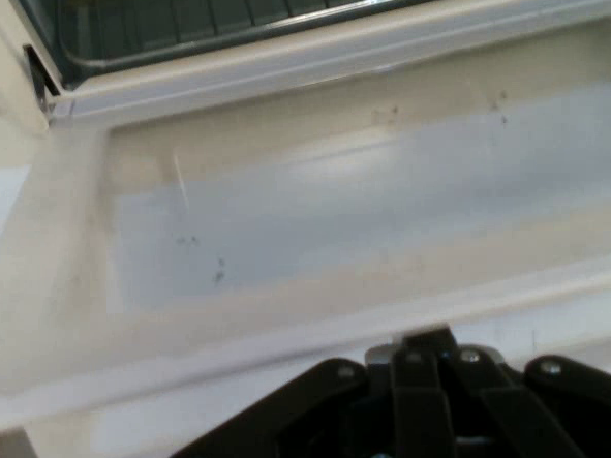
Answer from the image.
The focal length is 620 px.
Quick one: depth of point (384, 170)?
Roughly 15.3 in
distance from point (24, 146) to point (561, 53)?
Roughly 14.2 in
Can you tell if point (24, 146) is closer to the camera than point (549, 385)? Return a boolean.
False
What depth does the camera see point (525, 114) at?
Roughly 15.7 in
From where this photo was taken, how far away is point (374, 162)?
Roughly 15.4 in
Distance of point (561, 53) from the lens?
Roughly 16.5 in
